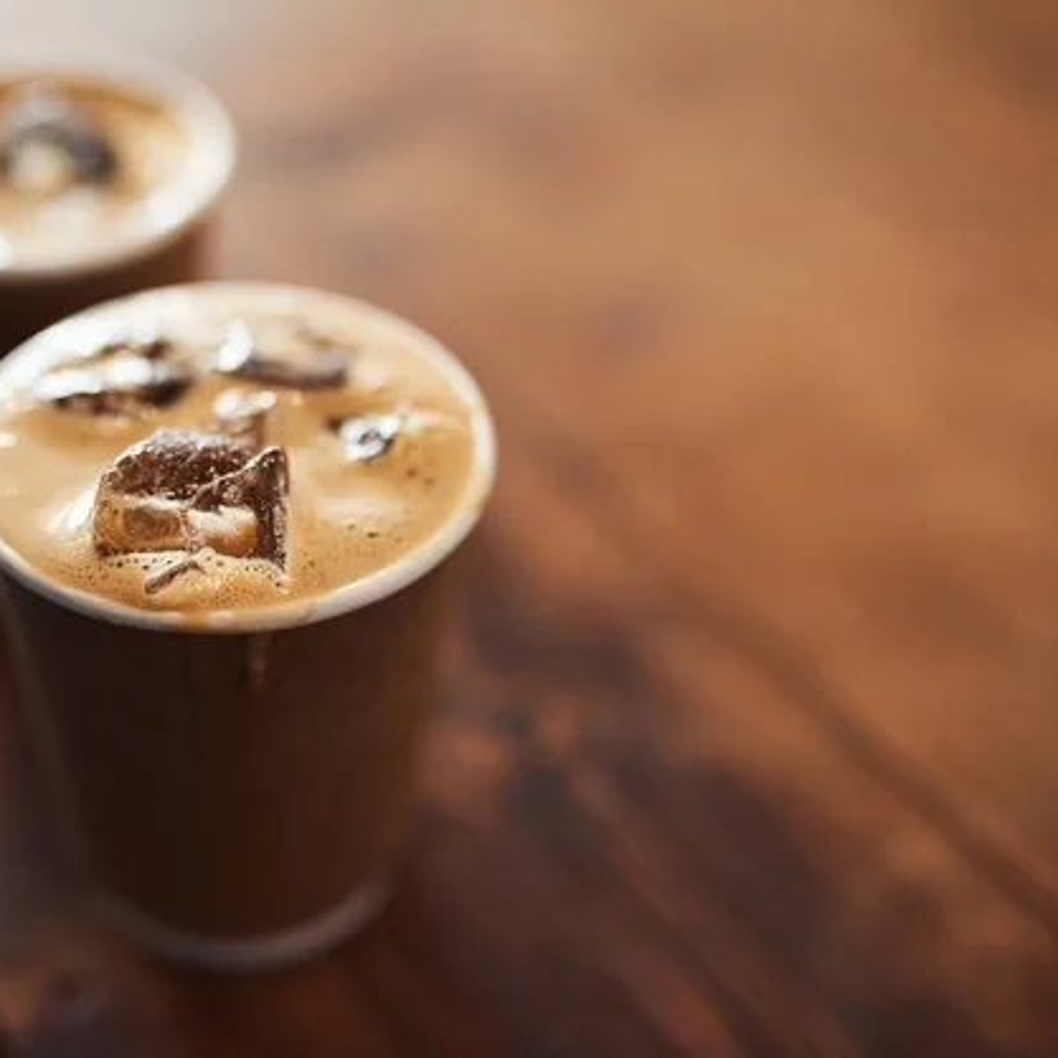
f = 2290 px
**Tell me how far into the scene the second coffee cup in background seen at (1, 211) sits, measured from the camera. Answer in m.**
0.462 m

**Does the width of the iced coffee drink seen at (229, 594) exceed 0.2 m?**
no

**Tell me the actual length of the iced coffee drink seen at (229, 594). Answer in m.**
0.115 m

